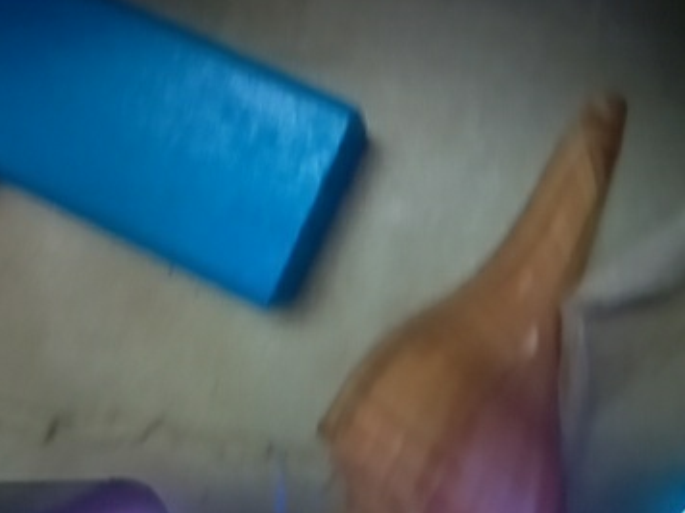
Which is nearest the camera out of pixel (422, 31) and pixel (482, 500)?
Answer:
pixel (482, 500)
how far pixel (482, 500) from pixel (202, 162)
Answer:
57 mm
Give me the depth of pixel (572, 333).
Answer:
84 mm
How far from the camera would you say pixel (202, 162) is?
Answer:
89 mm
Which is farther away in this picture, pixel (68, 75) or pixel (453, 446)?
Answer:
pixel (68, 75)
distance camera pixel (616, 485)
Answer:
88 mm
